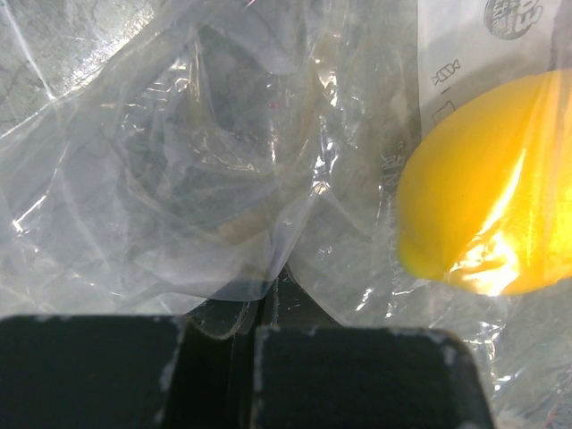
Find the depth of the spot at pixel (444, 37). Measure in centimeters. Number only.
12.3
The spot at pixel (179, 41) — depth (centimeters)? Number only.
10.8
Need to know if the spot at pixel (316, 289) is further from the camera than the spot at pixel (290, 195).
Yes.
